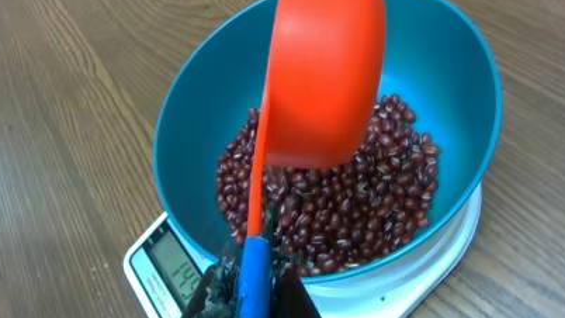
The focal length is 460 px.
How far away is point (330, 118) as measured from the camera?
0.114m

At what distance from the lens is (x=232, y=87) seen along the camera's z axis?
0.281m

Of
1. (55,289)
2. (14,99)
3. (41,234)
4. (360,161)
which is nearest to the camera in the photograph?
(360,161)

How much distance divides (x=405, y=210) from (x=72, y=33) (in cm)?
43.6

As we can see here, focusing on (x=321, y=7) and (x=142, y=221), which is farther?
(x=142, y=221)

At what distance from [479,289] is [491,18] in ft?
0.636

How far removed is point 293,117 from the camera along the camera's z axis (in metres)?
0.113

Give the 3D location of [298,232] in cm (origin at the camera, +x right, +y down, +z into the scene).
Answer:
(0.8, 3.7, 23.4)

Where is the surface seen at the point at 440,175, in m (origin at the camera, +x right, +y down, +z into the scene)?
(0.082, 0.008, 0.242)

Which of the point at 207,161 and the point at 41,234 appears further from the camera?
the point at 41,234

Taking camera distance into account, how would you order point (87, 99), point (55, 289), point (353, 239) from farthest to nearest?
point (87, 99) → point (55, 289) → point (353, 239)

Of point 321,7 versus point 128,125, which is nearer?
point 321,7

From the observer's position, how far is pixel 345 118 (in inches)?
4.54

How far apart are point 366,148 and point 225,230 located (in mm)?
88

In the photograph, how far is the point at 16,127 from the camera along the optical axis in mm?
449

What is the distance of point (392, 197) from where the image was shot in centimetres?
23.7

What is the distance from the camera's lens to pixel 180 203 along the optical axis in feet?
0.740

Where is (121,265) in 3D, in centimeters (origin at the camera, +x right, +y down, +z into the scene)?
(-11.6, 7.6, 33.1)

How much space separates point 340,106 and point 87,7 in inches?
19.59

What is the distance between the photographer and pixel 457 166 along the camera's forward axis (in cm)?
23.2

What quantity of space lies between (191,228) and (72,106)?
0.290 m

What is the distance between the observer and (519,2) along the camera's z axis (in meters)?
0.329

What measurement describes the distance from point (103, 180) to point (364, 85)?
31.4 cm
